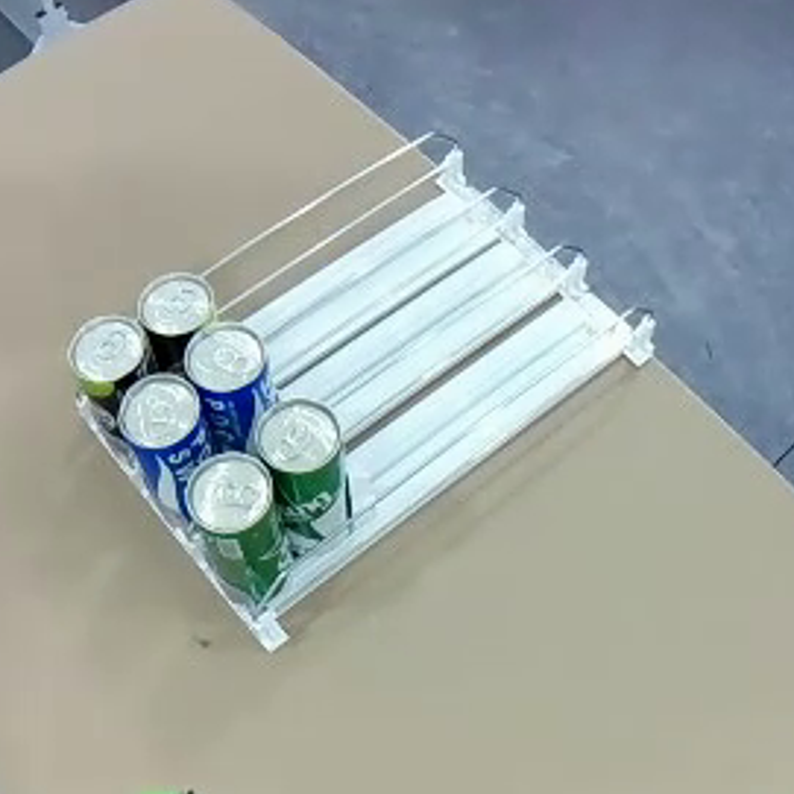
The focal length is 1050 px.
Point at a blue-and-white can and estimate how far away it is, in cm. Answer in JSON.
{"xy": [159, 417], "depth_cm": 62.2}
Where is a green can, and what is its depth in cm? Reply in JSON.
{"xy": [297, 438], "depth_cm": 62.2}
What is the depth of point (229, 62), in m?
0.935
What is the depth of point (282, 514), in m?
0.666
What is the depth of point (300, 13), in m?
2.166
